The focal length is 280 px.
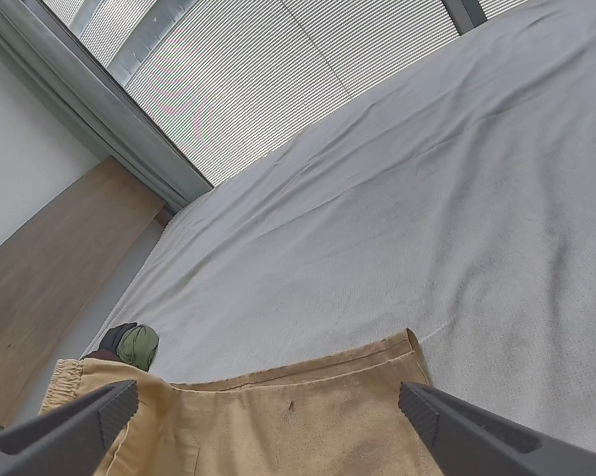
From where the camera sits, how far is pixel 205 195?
130.1cm

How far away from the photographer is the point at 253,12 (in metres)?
0.955

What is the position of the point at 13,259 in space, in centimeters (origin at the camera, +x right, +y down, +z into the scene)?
(-100.3, 7.4, 71.8)

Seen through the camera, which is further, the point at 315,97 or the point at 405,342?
the point at 315,97

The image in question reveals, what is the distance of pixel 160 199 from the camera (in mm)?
1387

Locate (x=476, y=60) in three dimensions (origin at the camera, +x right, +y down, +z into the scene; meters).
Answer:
(0.446, -0.429, 0.575)

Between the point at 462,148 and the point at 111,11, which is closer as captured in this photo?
the point at 462,148

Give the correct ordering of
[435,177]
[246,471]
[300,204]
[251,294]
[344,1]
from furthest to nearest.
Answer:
1. [344,1]
2. [300,204]
3. [251,294]
4. [435,177]
5. [246,471]

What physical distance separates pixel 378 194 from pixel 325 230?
100 mm

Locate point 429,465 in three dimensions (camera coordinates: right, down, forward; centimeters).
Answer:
(9.7, 15.8, 15.9)

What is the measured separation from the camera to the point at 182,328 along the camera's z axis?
0.519 m

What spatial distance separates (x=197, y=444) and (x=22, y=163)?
1.375m

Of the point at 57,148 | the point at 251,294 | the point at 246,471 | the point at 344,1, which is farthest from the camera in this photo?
the point at 57,148

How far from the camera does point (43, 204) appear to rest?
927 millimetres

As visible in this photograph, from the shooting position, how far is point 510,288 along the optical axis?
0.214 metres

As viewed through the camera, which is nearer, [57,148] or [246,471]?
[246,471]

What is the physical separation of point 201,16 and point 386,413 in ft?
4.559

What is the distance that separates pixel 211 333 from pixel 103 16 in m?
1.521

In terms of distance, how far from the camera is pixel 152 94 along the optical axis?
1175 millimetres

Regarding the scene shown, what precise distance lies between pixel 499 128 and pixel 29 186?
1.529 m

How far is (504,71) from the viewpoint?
18.10 inches

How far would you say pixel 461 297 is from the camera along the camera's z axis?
0.240 metres

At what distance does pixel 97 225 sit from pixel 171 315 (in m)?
0.784
